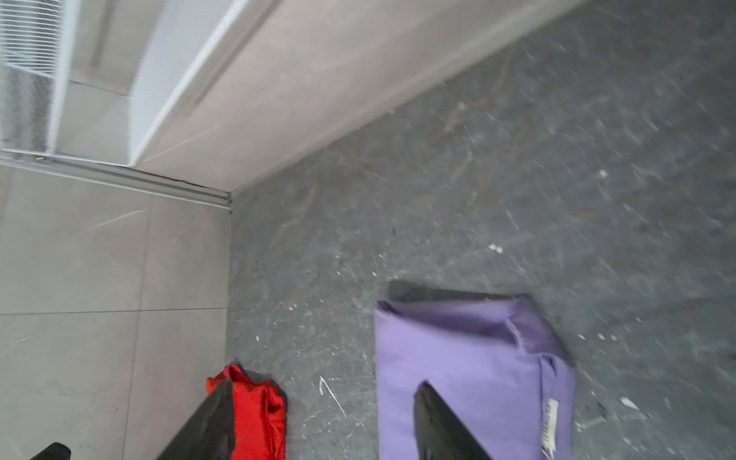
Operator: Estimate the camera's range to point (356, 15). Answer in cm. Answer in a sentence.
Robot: The z-distance from the camera to point (356, 15) is 34.6 cm.
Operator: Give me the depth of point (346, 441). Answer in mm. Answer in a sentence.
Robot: The z-distance from the camera to point (346, 441) is 454 mm.
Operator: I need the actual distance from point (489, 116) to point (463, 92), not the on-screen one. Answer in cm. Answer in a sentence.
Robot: From point (489, 116) to point (463, 92) it is 4.9 cm.
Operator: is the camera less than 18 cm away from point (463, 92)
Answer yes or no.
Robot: No
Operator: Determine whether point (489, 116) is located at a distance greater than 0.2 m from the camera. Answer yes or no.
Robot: Yes
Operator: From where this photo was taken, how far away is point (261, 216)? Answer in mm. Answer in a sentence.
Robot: The depth of point (261, 216) is 677 mm.
